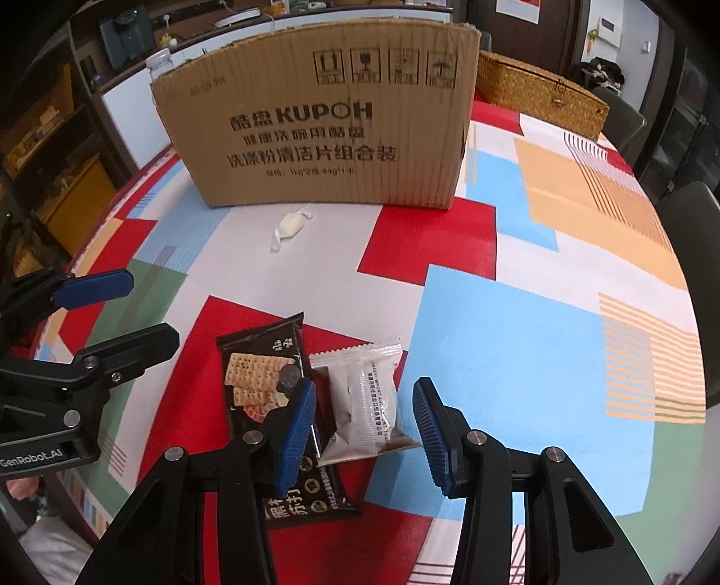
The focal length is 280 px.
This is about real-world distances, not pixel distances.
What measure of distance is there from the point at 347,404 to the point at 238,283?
0.128 m

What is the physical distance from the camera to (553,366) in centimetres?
14.9

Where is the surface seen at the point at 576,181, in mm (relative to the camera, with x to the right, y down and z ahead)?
(268, -163, 246)

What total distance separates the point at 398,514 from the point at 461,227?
205mm

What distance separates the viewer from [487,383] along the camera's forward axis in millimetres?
149

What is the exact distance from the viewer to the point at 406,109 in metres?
0.137

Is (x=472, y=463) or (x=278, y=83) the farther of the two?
(x=278, y=83)

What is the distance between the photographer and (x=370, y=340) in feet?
0.545

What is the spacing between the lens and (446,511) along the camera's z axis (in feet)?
0.378

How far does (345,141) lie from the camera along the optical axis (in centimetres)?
16.6

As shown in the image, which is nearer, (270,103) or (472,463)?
(472,463)

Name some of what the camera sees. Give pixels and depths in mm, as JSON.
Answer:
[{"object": "desk", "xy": [518, 337], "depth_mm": 161}, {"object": "grey packet", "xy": [366, 405], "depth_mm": 121}, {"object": "box", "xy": [324, 131], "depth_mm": 159}]

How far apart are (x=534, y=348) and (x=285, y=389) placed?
0.508 feet

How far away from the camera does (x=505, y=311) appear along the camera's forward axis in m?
0.170

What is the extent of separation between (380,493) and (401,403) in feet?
0.171

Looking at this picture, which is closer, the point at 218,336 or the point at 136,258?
the point at 218,336

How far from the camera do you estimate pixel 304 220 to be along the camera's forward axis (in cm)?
21.5

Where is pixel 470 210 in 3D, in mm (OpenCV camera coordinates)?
(91, -85, 216)
